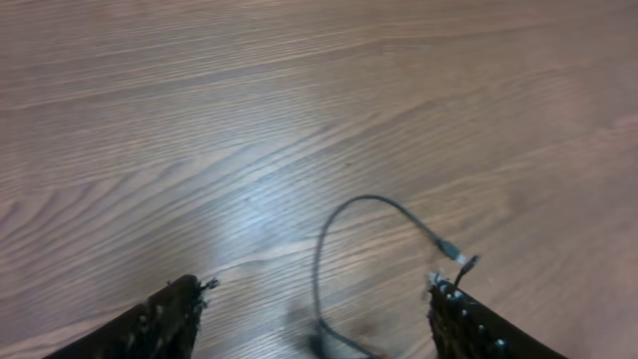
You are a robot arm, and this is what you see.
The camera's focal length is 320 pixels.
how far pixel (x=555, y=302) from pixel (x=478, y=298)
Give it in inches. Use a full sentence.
A straight line from pixel (x=555, y=302) to pixel (x=478, y=298) would be 5.3 inches long.

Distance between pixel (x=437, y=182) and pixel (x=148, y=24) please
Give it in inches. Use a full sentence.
The 3D distance between pixel (x=437, y=182) and pixel (x=148, y=24) comes to 15.9 inches.

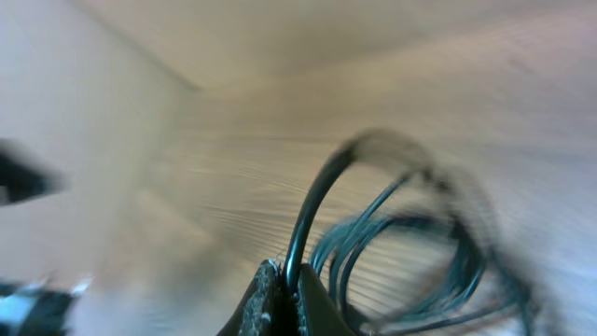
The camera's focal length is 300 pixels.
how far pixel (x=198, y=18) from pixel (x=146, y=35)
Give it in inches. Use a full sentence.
A straight line from pixel (x=198, y=18) to pixel (x=146, y=35) would be 12.2 inches long.

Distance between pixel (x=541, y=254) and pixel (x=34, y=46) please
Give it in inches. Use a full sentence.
The 3D distance between pixel (x=541, y=254) and pixel (x=34, y=46) comes to 46.3 inches.

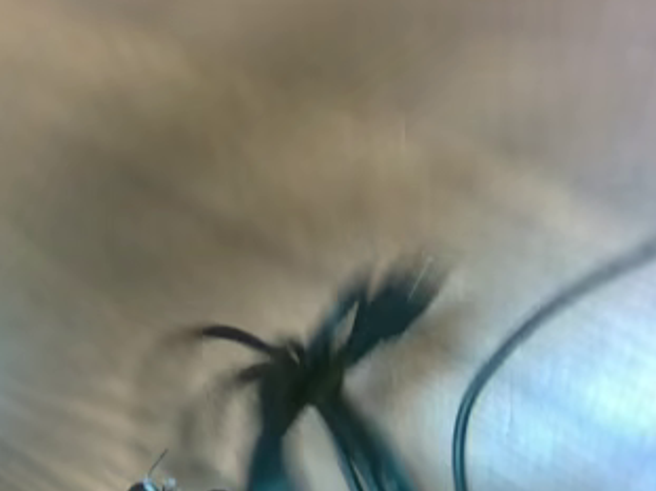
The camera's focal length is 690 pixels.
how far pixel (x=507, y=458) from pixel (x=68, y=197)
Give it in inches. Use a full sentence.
A straight line from pixel (x=507, y=458) to pixel (x=68, y=197) would be 10.4 inches long.

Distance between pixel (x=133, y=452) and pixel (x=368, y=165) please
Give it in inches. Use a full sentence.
The 3D distance between pixel (x=133, y=452) and pixel (x=368, y=165) comes to 6.8 inches.

